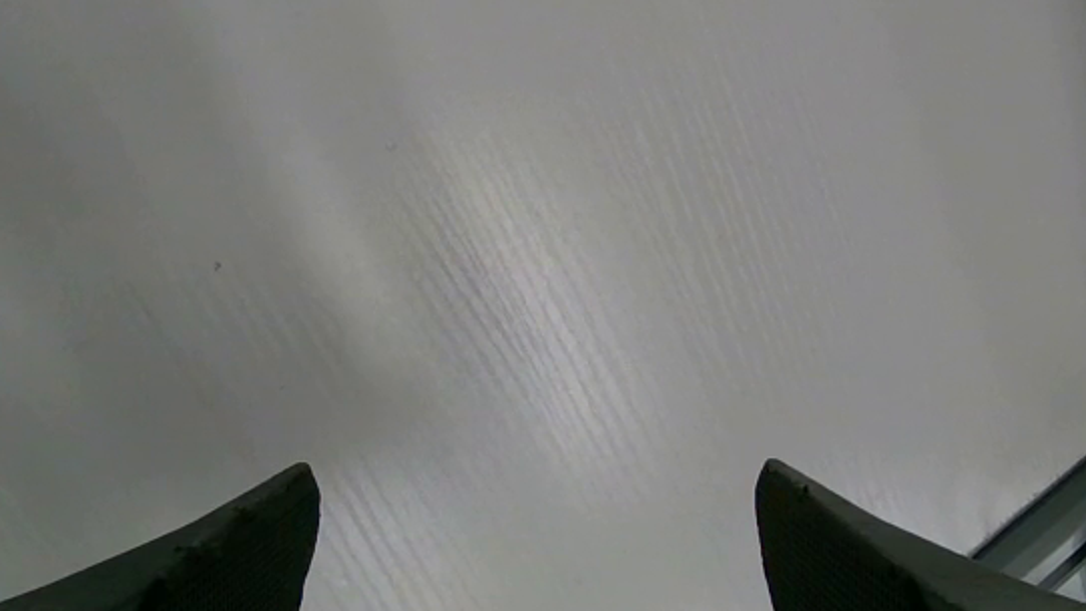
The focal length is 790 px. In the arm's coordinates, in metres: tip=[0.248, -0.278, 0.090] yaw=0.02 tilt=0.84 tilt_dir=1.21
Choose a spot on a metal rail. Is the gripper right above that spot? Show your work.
Metal rail: at (1076, 497)
Going straight down, the gripper lands at: (416, 414)
Offset right in the image ≈ 0.306 m
Offset up in the image ≈ -0.060 m
Image right, in the arm's axes = (cos(yaw), sin(yaw)) = (cos(0.02), sin(0.02)) = (1.000, 0.020)
Image up, in the arm's axes = (-sin(yaw), cos(yaw)) = (-0.020, 1.000)
Move = offset right × image right + offset up × image up = 0.306 × (1.000, 0.020) + (-0.060) × (-0.020, 1.000) = (0.307, -0.054) m
Goal = tip + move = (0.248, -0.278) + (0.307, -0.054) = (0.555, -0.332) m
Length of the move = √(0.307² + (-0.054)²) = 0.312 m
Lined up (within 0.02 m)? 0.312 ≥ 0.02, so no
